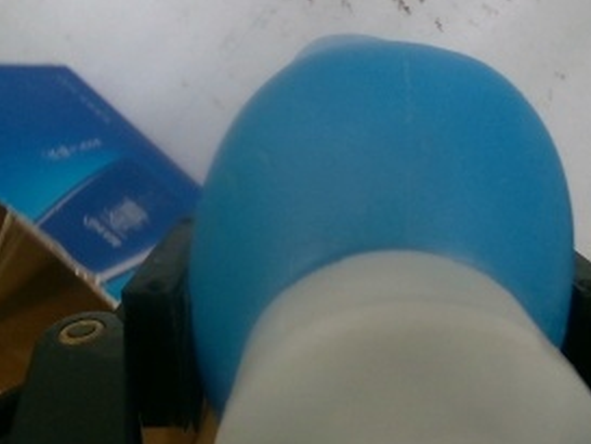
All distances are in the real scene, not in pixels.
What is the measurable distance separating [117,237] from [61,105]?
0.11 metres

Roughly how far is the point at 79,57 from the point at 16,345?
8.05 inches

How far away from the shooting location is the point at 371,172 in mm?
73

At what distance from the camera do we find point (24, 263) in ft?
0.86

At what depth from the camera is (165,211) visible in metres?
0.30

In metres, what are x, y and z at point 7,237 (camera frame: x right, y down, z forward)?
(-0.129, 0.007, 0.213)

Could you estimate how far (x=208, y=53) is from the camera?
0.33m

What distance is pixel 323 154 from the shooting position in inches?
2.93

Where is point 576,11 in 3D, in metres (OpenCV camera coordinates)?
(0.181, -0.135, 0.292)

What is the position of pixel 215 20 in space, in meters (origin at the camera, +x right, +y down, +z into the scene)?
(-0.055, -0.140, 0.323)

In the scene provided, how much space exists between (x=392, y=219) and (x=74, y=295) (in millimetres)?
310

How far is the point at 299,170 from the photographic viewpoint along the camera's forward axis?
0.246ft

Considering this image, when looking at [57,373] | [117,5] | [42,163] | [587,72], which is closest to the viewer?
[57,373]

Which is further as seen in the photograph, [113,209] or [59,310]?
[59,310]

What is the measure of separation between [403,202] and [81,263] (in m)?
0.18

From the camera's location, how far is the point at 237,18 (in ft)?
1.05

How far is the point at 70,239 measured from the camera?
220mm

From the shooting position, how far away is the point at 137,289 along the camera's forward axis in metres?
0.08

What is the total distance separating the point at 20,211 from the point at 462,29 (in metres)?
0.28

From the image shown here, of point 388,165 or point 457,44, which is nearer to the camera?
point 388,165

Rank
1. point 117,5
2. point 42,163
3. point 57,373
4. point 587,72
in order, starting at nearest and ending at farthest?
1. point 57,373
2. point 42,163
3. point 587,72
4. point 117,5

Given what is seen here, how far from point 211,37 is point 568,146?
260 millimetres

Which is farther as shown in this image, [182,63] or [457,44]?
[182,63]
